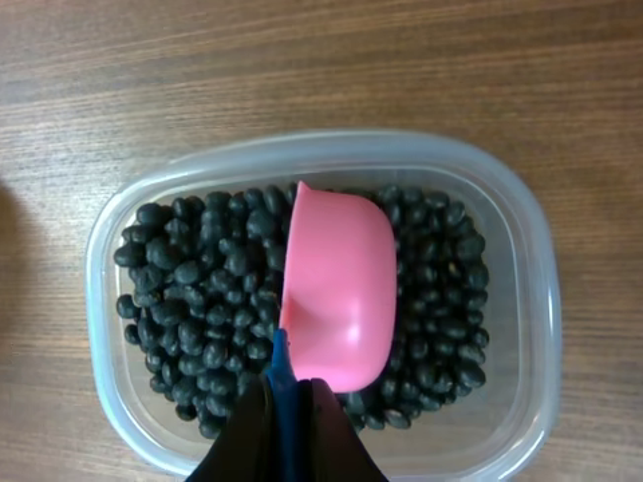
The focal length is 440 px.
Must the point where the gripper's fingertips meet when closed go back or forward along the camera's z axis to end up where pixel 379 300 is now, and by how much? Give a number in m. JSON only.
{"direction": "forward", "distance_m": 0.043}

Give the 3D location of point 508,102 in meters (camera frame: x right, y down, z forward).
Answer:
(0.082, -0.061, 0.197)

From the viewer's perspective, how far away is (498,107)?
0.649 ft

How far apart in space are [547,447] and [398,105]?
170mm

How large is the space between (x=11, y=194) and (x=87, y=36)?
104 mm

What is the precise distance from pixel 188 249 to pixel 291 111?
9.4 centimetres

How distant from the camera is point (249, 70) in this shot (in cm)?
21.7

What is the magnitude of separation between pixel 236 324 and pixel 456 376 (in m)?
0.086

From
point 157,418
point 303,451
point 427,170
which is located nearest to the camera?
point 303,451

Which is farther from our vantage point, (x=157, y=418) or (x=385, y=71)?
(x=385, y=71)

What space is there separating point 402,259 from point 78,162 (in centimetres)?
19.1

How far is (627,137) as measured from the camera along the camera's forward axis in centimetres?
19.0

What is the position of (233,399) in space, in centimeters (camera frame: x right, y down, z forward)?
(-3.2, 5.8, 15.7)

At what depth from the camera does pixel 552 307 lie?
5.20 inches

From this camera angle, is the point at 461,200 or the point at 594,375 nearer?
the point at 461,200

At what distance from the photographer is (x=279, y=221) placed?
0.161m

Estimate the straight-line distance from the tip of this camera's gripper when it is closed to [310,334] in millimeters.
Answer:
40

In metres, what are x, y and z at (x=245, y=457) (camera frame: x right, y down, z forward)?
(-0.011, 0.031, 0.061)

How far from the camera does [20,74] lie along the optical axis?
0.794 ft

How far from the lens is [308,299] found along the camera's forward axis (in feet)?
0.439

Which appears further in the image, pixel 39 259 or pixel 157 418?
pixel 39 259

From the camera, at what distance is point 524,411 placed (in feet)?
0.447

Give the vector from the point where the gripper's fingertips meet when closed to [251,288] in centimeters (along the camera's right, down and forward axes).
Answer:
(-1.9, -1.7, 6.2)

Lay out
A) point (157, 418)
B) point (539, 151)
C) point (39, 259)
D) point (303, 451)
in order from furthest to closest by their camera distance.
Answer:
point (39, 259) > point (539, 151) > point (157, 418) > point (303, 451)

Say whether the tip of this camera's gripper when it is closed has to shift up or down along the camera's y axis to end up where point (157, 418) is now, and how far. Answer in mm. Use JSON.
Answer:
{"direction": "down", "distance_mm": 34}

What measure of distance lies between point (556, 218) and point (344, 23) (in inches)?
5.18

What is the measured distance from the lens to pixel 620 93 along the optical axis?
0.621 feet
